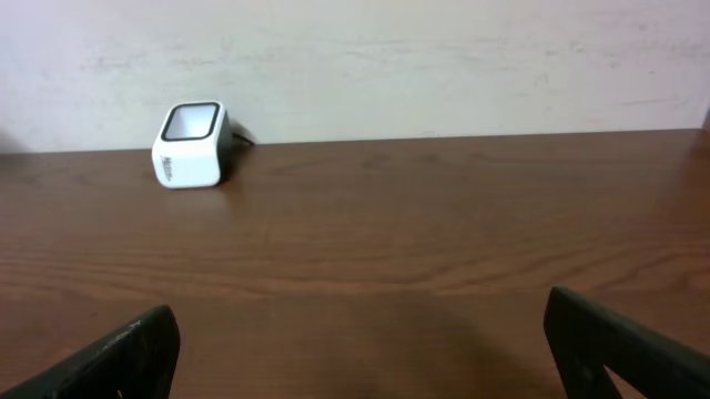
The side of the gripper that the white barcode scanner near x=193, y=142 is on is the left.
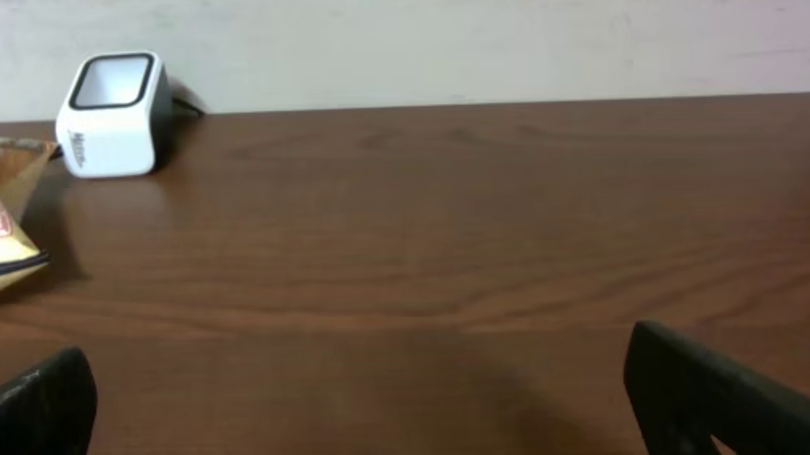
The side of the gripper that the white barcode scanner near x=113, y=127 is on is the left.
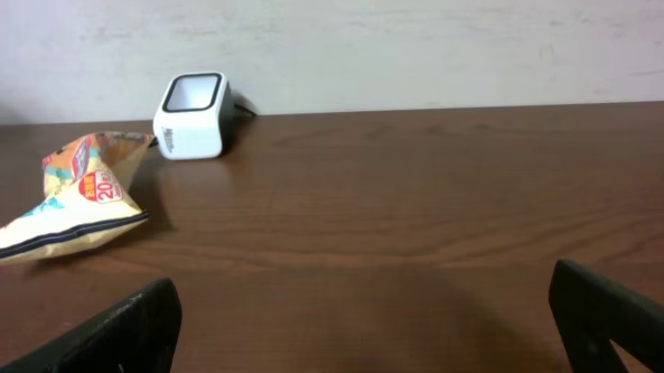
The side of the gripper that the white barcode scanner near x=195, y=113 is on is the left.
